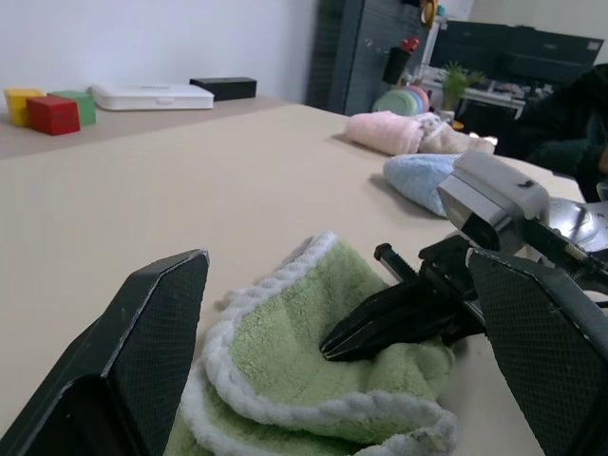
From the camera's viewpoint, is the surface at column 553, row 417 closer in than the surface at column 373, row 349? -> Yes.
What's the front-to-back distance from the surface at column 280, row 373 to the surface at column 384, row 332, relative to the camera? (in cm) -> Approx. 3.0 centimeters.
Looking at this photo, what's the depth of the surface at column 400, row 357? (in cm) -> Approx. 17.9 centimeters.
